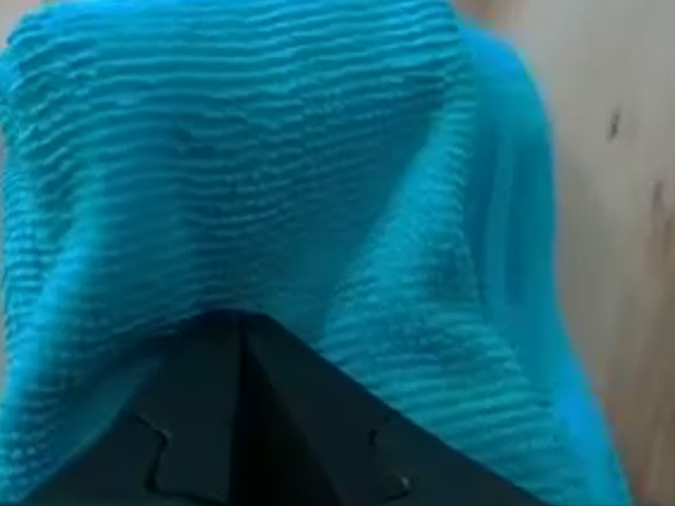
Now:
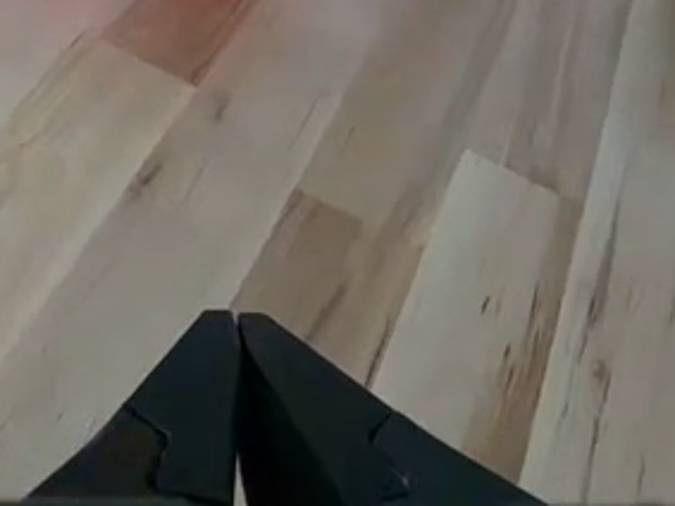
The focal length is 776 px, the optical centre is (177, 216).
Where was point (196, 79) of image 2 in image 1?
out of view
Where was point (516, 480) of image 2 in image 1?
out of view
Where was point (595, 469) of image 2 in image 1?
out of view
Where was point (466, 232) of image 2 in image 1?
[570, 21]
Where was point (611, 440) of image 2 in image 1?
out of view
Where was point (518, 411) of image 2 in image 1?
out of view
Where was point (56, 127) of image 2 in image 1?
out of view
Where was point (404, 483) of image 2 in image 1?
on the gripper
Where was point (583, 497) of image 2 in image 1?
out of view
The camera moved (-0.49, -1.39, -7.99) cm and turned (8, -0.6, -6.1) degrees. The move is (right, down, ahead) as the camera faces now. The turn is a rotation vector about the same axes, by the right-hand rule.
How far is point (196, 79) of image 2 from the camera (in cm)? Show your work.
Same point in image 1: out of view, so can't triangulate
Depth ≈ 25.6 cm
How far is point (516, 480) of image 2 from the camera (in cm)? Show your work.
Same point in image 1: out of view, so can't triangulate
Depth ≈ 19.7 cm
